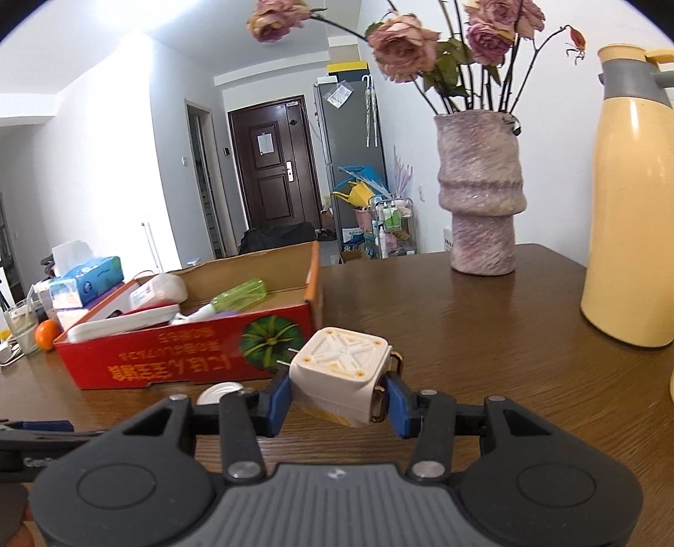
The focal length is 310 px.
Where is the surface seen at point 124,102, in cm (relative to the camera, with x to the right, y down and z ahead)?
(-195.0, -184.1, 190.1)

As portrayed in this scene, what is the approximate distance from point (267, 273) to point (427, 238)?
1434 mm

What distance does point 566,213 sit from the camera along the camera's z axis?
0.510 m

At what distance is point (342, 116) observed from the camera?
2522mm

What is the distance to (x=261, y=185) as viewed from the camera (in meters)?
4.334

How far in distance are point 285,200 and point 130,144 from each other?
2595mm

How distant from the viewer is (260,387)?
0.271 metres

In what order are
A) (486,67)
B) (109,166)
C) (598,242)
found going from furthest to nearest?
(109,166)
(486,67)
(598,242)

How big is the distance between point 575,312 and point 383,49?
1.178 feet

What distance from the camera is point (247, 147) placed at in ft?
13.425

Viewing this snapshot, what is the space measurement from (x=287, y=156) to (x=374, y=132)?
6.575 ft

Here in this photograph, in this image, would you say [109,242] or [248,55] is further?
[248,55]

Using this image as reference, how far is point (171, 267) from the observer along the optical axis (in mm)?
2584

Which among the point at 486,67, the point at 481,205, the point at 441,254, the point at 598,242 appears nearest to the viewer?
the point at 598,242

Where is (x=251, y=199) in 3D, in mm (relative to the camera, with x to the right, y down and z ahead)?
(-1312, -1573, 4414)

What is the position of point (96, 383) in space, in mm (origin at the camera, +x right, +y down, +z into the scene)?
(-288, 95, 282)

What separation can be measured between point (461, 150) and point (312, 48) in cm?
420.0

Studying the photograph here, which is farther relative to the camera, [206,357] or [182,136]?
[182,136]

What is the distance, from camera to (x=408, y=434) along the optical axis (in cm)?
9.3

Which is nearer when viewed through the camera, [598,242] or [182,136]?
[598,242]

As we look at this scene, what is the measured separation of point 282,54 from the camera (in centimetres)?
314.8

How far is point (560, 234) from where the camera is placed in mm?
547

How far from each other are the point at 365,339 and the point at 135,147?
301.9 centimetres
